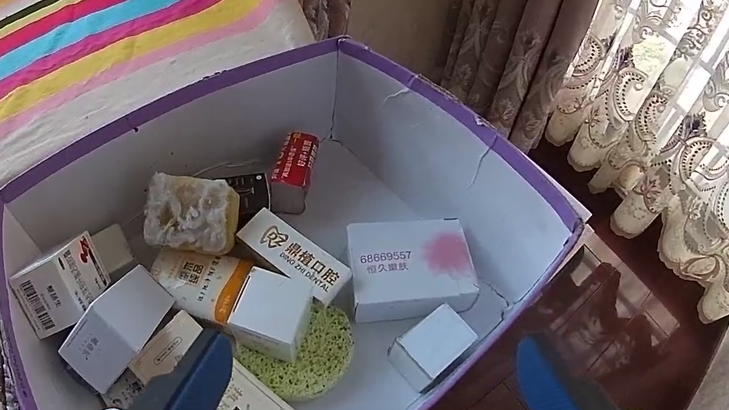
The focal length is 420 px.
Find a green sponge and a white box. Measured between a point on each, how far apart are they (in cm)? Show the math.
Green sponge: pixel (325, 353), depth: about 26.5 cm
White box: pixel (436, 344), depth: about 25.4 cm
Difference across the image: about 7.1 cm
Depth difference = 26.5 - 25.4 = 1.1 cm
Distance = sqrt(difference across the image^2 + depth difference^2) = sqrt(7.1^2 + 1.1^2) = 7.2 cm
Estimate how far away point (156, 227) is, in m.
0.254
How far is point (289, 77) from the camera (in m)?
0.316
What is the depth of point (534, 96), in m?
0.896
